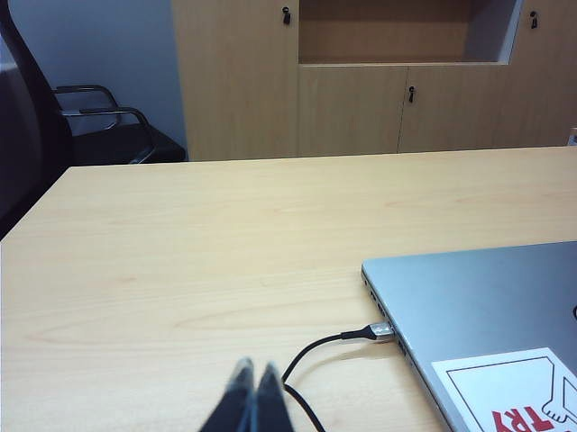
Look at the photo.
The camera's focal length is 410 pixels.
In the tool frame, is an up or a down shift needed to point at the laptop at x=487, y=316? Down.
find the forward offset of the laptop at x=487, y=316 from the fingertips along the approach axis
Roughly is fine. About 7 in.
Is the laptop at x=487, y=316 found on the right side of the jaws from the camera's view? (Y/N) Y.
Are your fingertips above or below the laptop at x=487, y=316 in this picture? Below.
